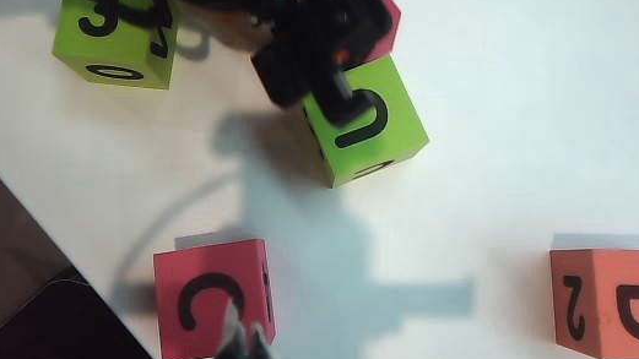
In pixel coordinates where y counts downward from the top row, which of the lime green cube near (386, 135) or the orange block near (616, 298) has the larger y value?
Answer: the orange block
A scan reads the image's pixels row by row starting from the bottom. Which does it reach first, the orange block near (616, 298) or the lime green cube near (386, 135)?
Answer: the orange block
Would it be a mistake to describe the orange block near (616, 298) as being to the left of the lime green cube near (386, 135) in this photo?
Answer: yes
Nudging the lime green cube near (386, 135) sideways with fingers on its right side in the camera's view: away from the gripper or toward the gripper?
Answer: toward the gripper
Does a leftward nudge carry the orange block near (616, 298) toward the centre or away from the centre of the image?
Answer: toward the centre
